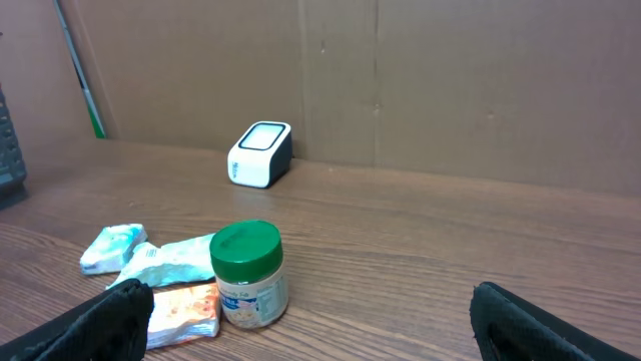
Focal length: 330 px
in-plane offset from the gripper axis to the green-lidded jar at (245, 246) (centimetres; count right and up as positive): (-7, -11)
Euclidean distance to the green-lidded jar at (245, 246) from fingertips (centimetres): 21
